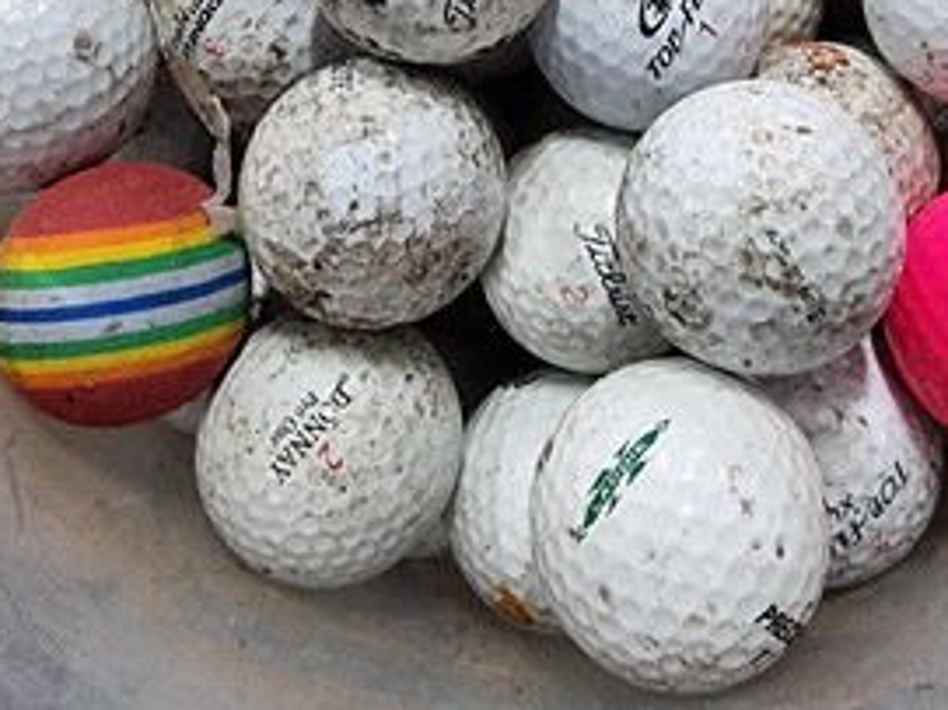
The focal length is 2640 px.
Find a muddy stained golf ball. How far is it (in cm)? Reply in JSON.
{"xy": [680, 526], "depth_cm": 34.2}
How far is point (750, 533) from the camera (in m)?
0.34
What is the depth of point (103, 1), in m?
0.39
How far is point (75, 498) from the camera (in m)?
0.38
